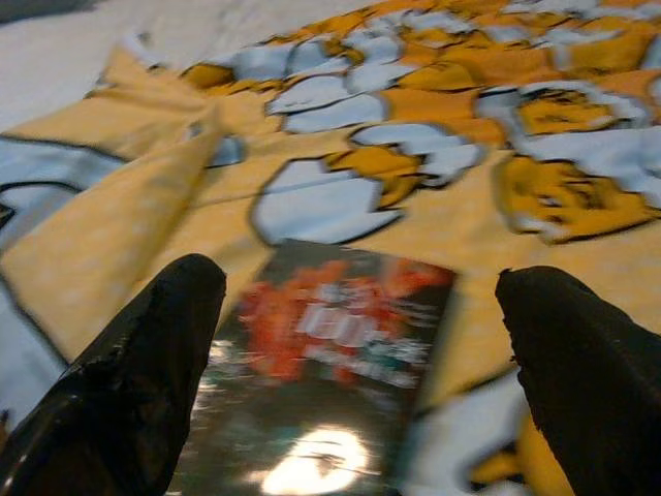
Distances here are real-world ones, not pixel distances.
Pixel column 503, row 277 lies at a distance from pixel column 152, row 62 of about 20.6 inches.
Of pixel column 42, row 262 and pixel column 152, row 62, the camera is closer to pixel column 42, row 262.
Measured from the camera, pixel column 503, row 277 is 4.1 inches away.
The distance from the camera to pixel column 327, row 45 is 25.6 inches.
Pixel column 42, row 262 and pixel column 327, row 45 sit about 20.5 inches from each other.
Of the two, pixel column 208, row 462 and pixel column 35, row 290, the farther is pixel column 35, row 290.
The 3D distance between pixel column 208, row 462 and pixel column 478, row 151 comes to 13.0 inches.
